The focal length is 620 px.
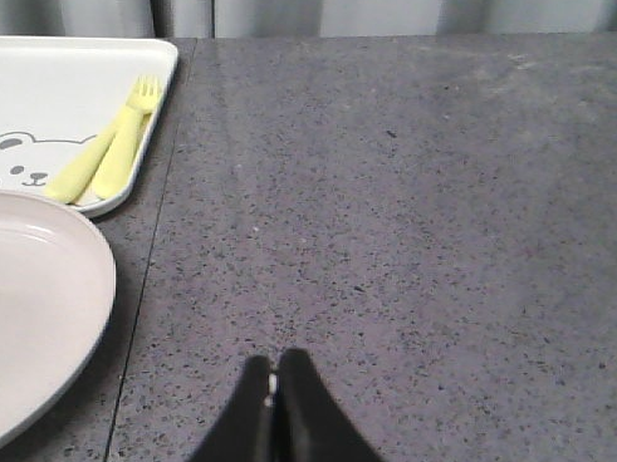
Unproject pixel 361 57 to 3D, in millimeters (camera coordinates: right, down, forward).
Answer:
(51, -168, 604)

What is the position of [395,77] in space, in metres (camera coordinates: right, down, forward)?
(0.079, -0.140, 0.571)

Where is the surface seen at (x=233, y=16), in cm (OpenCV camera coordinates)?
(-7.7, -21.7, 62.6)

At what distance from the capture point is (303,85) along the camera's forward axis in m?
0.553

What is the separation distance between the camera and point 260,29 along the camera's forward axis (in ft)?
2.110

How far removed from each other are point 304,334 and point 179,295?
76 mm

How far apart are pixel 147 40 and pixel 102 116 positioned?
125 mm

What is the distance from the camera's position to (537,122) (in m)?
0.512

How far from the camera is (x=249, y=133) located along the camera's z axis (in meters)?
0.487

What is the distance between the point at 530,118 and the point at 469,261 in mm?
196

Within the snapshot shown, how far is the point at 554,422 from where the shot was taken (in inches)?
11.62

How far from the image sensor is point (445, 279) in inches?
14.40

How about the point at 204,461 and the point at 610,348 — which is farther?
the point at 610,348

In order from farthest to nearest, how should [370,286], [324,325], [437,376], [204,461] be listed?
[370,286]
[324,325]
[437,376]
[204,461]

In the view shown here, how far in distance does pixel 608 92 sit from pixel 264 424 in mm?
559

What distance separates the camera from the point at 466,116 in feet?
1.700

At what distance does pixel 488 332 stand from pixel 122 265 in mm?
212

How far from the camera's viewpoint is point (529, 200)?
42.9 centimetres

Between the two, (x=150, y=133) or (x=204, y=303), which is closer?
(x=204, y=303)

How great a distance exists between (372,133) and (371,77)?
0.329 feet

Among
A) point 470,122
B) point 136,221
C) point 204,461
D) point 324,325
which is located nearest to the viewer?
point 204,461

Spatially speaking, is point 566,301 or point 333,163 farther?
point 333,163

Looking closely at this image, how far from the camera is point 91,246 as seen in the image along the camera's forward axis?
1.128 feet
